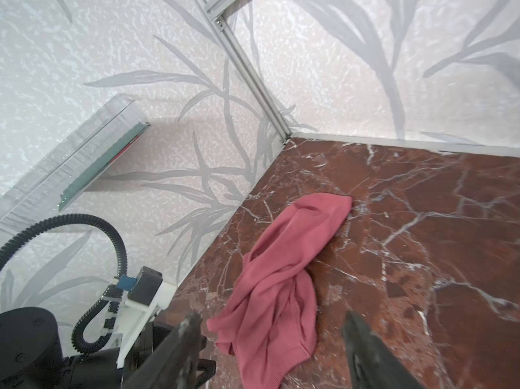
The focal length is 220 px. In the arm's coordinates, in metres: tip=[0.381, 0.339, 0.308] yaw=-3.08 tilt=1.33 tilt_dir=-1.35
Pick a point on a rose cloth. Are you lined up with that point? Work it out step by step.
Rose cloth: pixel (282, 279)
Where the gripper would land if it went straight down: below the image
Error right in the image ≈ -0.122 m
Error up in the image ≈ 0.156 m
Image right, in the arm's axes = (cos(yaw), sin(yaw)) = (cos(-3.08), sin(-3.08)) = (-0.998, -0.062)
Image up, in the arm's axes = (-sin(yaw), cos(yaw)) = (0.062, -0.998)
Move = error right · image right + error up · image up = -0.122 · (-0.998, -0.062) + 0.156 · (0.062, -0.998) = (0.131, -0.148) m
Goal = tip + move = (0.381, 0.339) + (0.131, -0.148) = (0.512, 0.191) m
Length of the move = √(0.131² + (-0.148)²) = 0.198 m
Lined up (within 0.02 m)? 0.198 ≥ 0.02, so no
